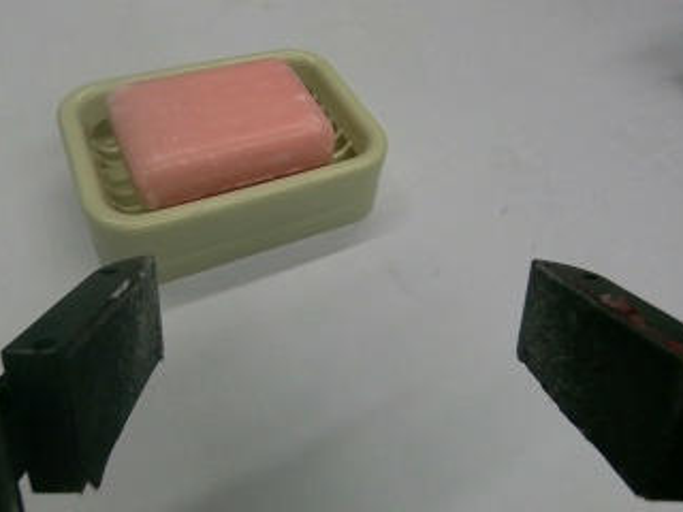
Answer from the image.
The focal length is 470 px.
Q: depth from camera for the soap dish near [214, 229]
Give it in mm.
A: 169 mm
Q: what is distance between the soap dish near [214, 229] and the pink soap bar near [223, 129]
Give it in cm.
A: 3.6 cm
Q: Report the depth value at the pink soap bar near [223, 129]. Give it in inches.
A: 6.5 in
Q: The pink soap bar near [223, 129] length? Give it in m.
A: 0.075 m
